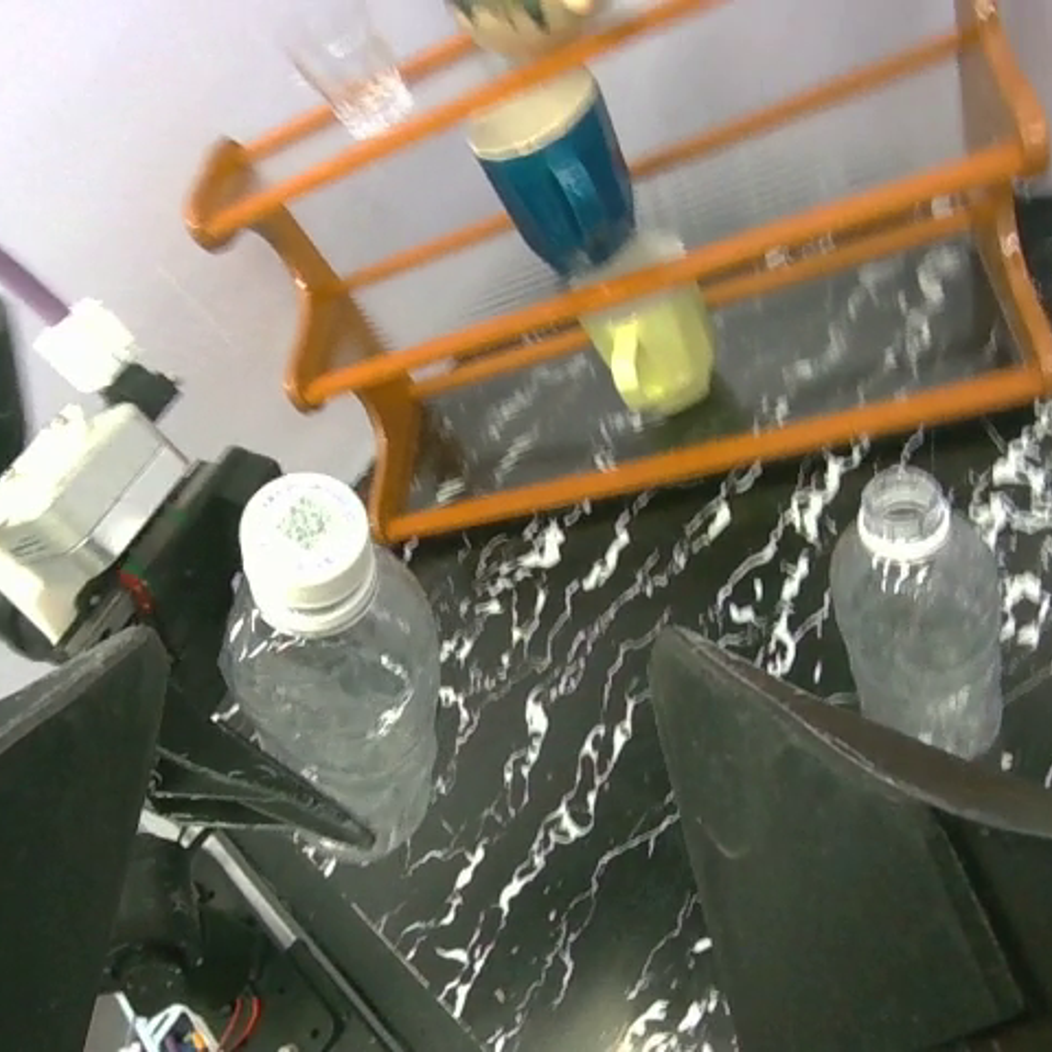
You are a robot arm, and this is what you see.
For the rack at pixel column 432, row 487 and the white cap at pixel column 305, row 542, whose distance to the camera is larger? rack
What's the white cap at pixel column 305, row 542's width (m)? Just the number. 0.030
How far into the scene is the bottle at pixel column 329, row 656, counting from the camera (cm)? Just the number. 21.9
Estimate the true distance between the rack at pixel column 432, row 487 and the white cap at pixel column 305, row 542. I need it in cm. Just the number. 57.8
